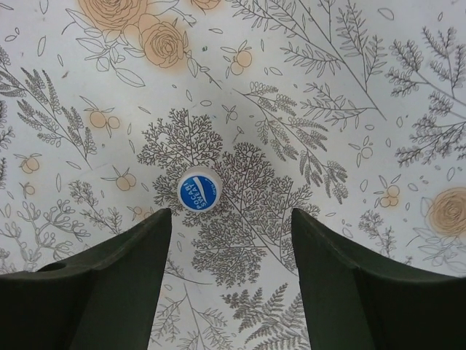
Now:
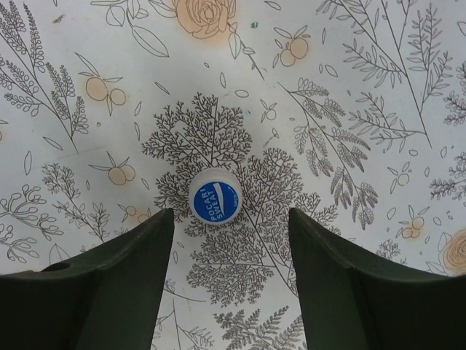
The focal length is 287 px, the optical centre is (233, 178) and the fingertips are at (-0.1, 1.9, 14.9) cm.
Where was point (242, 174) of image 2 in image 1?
[220, 168]
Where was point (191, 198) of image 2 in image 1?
[178, 192]
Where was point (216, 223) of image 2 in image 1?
[203, 211]
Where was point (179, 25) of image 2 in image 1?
[148, 61]
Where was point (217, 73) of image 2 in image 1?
[183, 91]
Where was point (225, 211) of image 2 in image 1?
[207, 200]
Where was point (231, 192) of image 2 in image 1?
[208, 182]
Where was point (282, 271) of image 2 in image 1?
[274, 250]
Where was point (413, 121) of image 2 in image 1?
[362, 99]
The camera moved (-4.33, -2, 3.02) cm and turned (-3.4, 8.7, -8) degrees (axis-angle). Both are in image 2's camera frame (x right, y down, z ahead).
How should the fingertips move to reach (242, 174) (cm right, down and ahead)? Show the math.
Same point in image 1: (220, 168)
Lens distortion: small
Without the rotation = (220, 168) rotated by (3.4, -8.7, 8) degrees = (178, 146)
Parallax in x = 178 - 242 = -64 px
Pixels from centre = 178 - 233 = -55 px
Depth = (focal length · move right - pixels from centre · move ahead) / parallax = (287 · (-4.33) - (-55) · 3.02) / (-64) = (-1242.71 - (-166.1)) / (-64) = -1076.61 / (-64) = 16.8 cm
Right of the camera = (x - centre x) · depth / focal length = (242 - 233) · 16.8 / 287 = 0.5 cm
Down from the camera = (y - centre y) · depth / focal length = (174 - 178) · 16.8 / 287 = -0.2 cm
Offset = (right, down, depth) - fingertips = (0.5, -0.2, 16.8) - (-0.1, 1.9, 14.9) = (0.6, -2.1, 1.9) cm
Between the fingers? no
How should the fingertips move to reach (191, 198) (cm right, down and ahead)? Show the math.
Same point in image 1: (178, 192)
Lens distortion: small
Without the rotation = (178, 192) rotated by (3.4, -8.7, 8) degrees = (131, 164)
Parallax in x = 131 - 191 = -60 px
Pixels from centre = 131 - 233 = -102 px
Depth = (focal length · move right - pixels from centre · move ahead) / parallax = (287 · (-4.33) - (-102) · 3.02) / (-60) = (-1242.71 - (-308.04)) / (-60) = -934.67 / (-60) = 15.6 cm
Right of the camera = (x - centre x) · depth / focal length = (191 - 233) · 15.6 / 287 = -2.3 cm
Down from the camera = (y - centre y) · depth / focal length = (198 - 178) · 15.6 / 287 = 1.1 cm
Offset = (right, down, depth) - fingertips = (-2.3, 1.1, 15.6) - (-0.1, 1.9, 14.9) = (-2.2, -0.8, 0.7) cm
Between the fingers? maybe
